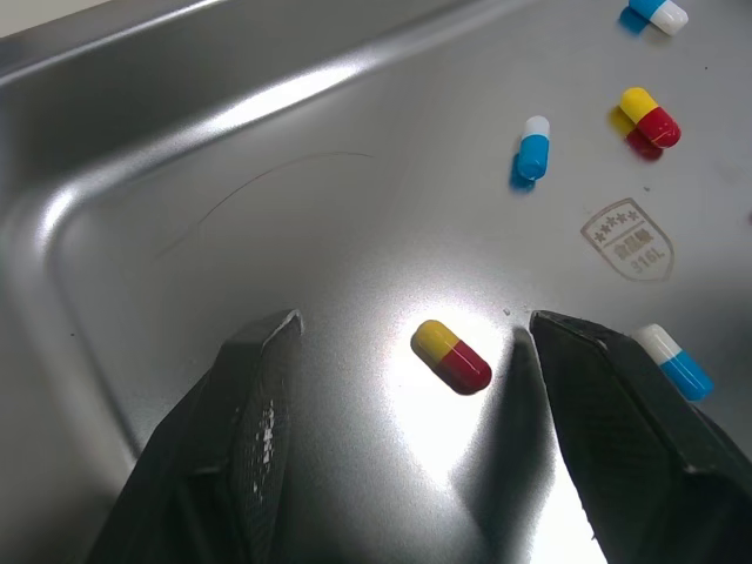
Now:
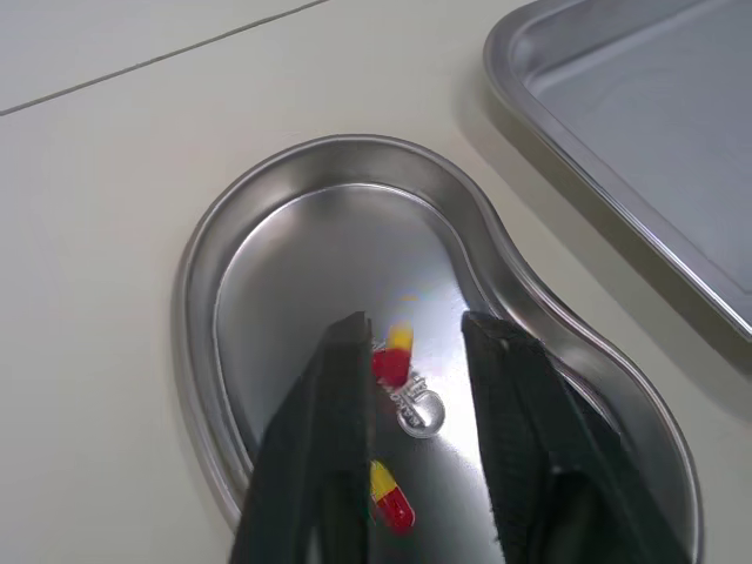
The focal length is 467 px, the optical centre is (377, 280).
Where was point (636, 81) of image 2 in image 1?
[266, 191]
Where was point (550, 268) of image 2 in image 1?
out of view
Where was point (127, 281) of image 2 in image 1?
out of view
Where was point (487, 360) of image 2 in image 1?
on the gripper
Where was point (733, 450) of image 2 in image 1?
out of view
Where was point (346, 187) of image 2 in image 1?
out of view
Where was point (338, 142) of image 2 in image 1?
out of view
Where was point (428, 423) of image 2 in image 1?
out of view
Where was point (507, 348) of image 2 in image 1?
on the gripper
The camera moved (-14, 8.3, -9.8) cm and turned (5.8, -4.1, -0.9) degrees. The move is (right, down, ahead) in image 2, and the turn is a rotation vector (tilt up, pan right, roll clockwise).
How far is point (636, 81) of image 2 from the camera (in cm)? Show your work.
In image 1: (266, 191)
Lens distortion: small
With the camera's turn undone = (266, 191) rotated by (-5.8, 4.1, 0.9) degrees = (303, 239)
Parallax in x = 303 - 636 = -333 px
Pixels from centre = 303 - 377 = -74 px
Depth = (focal length × move right - pixels from centre × move ahead) / parallax = (467 × (-14) - (-74) × (-9.8)) / (-333) = (-6538 - 725.2) / (-333) = -7263.2 / (-333) = 21.8 cm
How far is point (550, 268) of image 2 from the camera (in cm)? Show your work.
In image 1: out of view, so can't triangulate
Depth ≈ 16.8 cm
